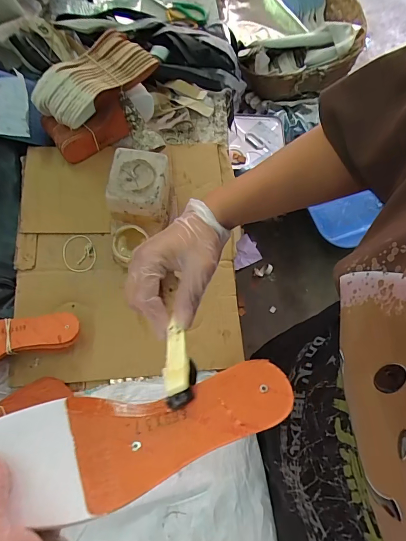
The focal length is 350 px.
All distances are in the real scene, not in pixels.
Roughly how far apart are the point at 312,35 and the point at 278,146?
1.429 feet

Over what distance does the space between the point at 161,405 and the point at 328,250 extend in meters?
1.39

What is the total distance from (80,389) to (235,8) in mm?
1812

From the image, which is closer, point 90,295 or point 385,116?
point 385,116

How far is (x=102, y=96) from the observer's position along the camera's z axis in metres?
0.74

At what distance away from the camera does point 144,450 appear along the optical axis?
0.26 meters

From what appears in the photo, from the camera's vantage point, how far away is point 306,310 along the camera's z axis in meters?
1.47

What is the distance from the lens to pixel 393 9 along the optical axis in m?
1.93

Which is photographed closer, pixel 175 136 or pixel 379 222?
pixel 379 222

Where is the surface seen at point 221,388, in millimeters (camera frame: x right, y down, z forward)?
(15, 95, 285)

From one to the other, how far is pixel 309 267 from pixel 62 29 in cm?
117.9

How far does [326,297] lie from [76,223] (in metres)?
1.08

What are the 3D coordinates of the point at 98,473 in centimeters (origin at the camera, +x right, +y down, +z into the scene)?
(-7.5, 14.5, 25.4)

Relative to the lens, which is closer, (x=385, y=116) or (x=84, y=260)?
(x=385, y=116)

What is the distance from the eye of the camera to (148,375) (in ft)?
2.16

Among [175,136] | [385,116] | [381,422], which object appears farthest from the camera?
[175,136]

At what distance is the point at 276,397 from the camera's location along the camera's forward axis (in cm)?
28.2

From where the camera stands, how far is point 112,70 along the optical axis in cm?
73.9

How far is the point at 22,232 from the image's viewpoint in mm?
721

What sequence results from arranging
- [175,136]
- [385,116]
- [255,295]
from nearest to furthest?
[385,116] < [175,136] < [255,295]

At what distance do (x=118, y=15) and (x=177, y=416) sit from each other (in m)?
1.13

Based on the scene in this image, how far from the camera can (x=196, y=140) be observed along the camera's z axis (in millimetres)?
860

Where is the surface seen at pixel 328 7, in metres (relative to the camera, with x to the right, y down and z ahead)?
(0.527, -1.103, 1.485)
